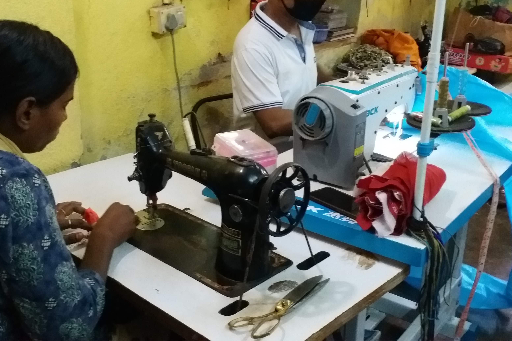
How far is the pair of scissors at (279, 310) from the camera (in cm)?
98.4
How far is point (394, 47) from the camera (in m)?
3.152
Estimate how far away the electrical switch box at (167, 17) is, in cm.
197.8
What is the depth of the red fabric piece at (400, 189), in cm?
120.9
